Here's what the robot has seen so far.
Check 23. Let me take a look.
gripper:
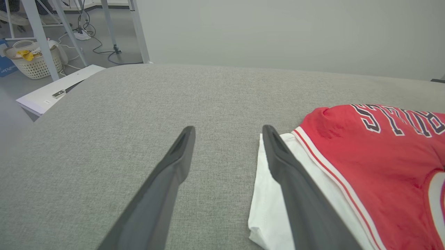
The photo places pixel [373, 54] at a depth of 0.55 m.
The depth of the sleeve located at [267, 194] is 0.17 m.
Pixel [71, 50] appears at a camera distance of 1.14 m.
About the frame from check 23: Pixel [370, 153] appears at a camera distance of 0.20 m.
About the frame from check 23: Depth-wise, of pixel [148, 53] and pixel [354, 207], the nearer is pixel [354, 207].
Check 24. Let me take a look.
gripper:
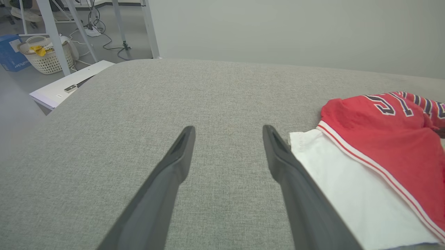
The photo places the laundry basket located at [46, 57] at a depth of 0.84 m.
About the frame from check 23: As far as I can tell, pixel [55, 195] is 0.16 m from the camera.
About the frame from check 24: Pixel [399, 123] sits 0.21 m from the camera.
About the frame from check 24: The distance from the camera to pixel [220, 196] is 0.16 m.
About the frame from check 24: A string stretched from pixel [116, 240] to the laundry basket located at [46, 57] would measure 1.23 m.
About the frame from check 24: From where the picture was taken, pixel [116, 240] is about 0.05 m away.
